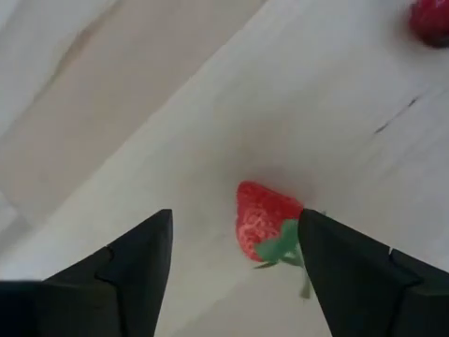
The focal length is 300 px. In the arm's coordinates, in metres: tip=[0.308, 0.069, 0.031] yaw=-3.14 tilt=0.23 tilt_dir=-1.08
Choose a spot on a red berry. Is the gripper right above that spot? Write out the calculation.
Red berry: at (441, 19)
Where the gripper would land: (231, 195)
Error right in the image ≈ 0.084 m
Error up in the image ≈ 0.078 m
Image right, in the arm's axes = (cos(yaw), sin(yaw)) = (cos(-3.14), sin(-3.14)) = (-1.000, -0.002)
Image up, in the arm's axes = (-sin(yaw), cos(yaw)) = (0.002, -1.000)
Move = error right × image right + error up × image up = 0.084 × (-1.000, -0.002) + 0.078 × (0.002, -1.000) = (-0.084, -0.078) m
Goal = tip + move = (0.308, 0.069) + (-0.084, -0.078) = (0.224, -0.009) m
Length of the move = √((-0.084)² + (-0.078)²) = 0.115 m
Lined up (within 0.02 m)? 0.115 ≥ 0.02, so no
